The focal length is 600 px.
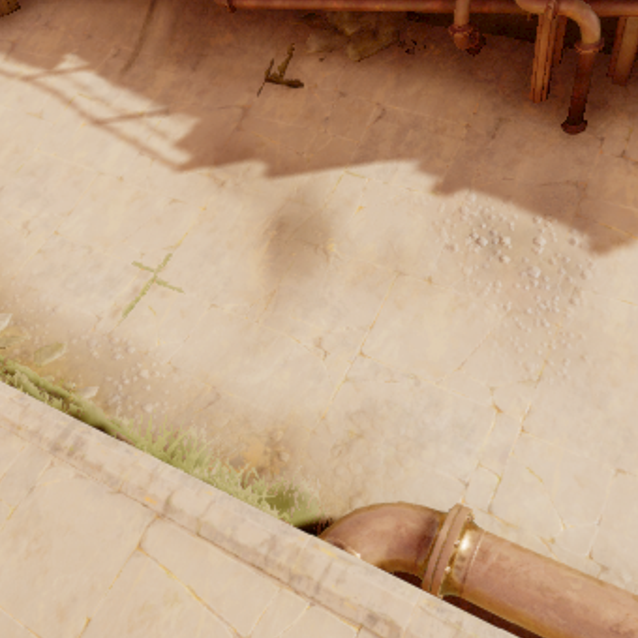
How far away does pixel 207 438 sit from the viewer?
5650mm

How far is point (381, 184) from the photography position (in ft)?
23.8

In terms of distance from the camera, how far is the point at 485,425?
18.9 feet

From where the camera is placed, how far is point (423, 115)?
762cm

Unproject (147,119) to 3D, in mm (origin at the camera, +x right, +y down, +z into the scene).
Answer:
(-2407, -2744, 8237)

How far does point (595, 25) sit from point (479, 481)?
14.7ft

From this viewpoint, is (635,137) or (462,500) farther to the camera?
(635,137)

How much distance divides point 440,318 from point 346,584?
11.0 feet

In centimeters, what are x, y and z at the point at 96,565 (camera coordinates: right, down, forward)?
(-157, 173, 397)

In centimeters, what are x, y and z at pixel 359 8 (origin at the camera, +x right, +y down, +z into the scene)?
(44, -379, 772)

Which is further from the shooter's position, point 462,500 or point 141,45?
point 141,45

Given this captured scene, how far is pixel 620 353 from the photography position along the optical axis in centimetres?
603

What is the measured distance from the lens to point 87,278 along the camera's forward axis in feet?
22.8

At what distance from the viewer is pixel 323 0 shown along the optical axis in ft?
25.8

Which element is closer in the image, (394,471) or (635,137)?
(394,471)

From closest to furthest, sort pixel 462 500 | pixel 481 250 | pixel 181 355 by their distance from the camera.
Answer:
1. pixel 462 500
2. pixel 181 355
3. pixel 481 250

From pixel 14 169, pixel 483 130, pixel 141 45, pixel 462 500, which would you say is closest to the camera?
pixel 462 500

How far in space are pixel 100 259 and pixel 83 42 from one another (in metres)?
4.09

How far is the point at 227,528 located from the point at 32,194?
19.2ft

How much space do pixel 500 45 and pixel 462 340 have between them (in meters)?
3.82

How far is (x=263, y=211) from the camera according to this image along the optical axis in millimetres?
7289

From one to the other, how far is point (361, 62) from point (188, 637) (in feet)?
22.8

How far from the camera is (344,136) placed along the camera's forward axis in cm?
766
